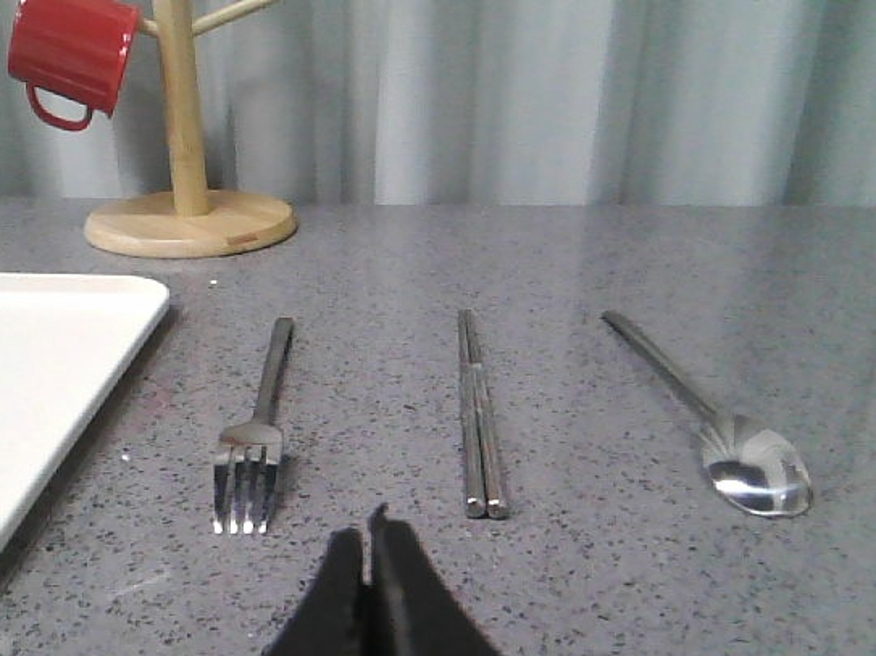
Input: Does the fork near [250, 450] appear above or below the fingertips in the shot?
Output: Above.
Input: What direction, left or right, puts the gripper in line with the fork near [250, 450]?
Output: Left.
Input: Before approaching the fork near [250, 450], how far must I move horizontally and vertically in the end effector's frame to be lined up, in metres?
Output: Left: 0.043m, down: 0.058m.
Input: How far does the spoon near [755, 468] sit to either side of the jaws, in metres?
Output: Right: 0.139m.
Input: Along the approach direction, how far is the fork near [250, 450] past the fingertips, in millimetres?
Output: 160mm.
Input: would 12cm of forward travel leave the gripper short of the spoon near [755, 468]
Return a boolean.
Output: True
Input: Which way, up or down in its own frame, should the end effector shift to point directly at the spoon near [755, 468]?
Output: Down.
